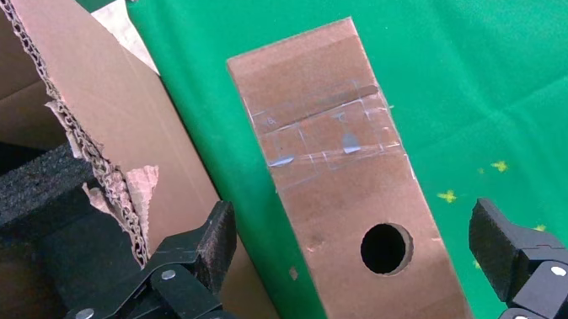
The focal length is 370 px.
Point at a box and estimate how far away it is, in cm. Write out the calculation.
Pixel: (350, 214)
Endpoints: (293, 232), (417, 182)
Apparent size = √((417 − 293)² + (232 − 182)²) = 134 px
Physical size ≈ 5.4 cm
Distance from the camera = focal length × physical size ÷ apparent size = 370 × 5.4 ÷ 134 = 14.9 cm
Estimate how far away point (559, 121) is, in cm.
39.4
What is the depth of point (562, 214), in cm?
39.8
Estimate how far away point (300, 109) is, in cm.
14.8
